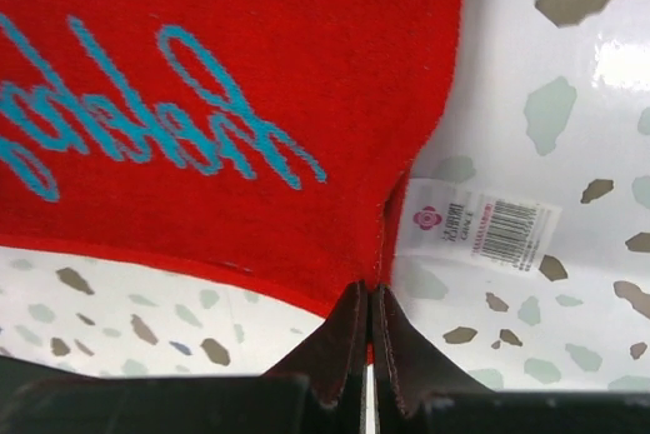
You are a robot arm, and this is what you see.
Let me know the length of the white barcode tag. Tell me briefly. 4.9 cm or so.
